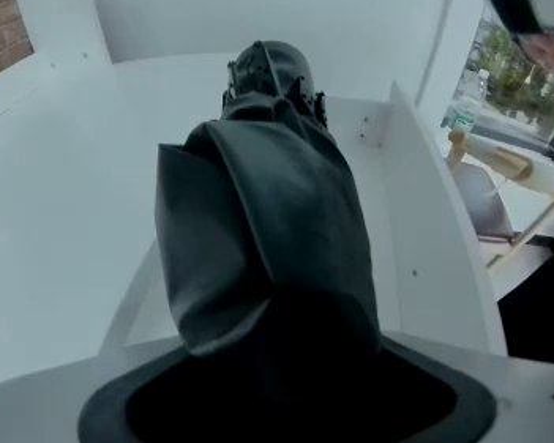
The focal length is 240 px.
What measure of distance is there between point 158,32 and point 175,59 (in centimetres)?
39.3

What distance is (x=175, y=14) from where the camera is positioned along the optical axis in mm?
521

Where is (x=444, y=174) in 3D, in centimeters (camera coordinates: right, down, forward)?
(13.7, -3.9, 16.8)

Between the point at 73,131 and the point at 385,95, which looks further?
the point at 385,95

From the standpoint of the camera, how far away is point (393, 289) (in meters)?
0.218

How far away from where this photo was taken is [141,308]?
0.718 ft

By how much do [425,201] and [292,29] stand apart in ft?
1.992

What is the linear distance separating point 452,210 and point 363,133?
10.12 inches

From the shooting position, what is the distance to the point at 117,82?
0.318 metres

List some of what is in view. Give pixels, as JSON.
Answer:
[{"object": "umbrella", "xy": [261, 224]}]

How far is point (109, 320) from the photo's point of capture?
19.8 cm

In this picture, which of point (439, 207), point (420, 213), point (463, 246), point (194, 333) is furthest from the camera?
point (420, 213)

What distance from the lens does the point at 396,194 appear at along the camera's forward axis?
264 mm

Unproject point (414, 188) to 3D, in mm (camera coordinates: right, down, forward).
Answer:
(138, -33, 217)

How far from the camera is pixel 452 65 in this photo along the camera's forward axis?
1.627 ft

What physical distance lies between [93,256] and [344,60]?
707 millimetres

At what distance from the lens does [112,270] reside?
214 mm

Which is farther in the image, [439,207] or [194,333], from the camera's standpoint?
[439,207]
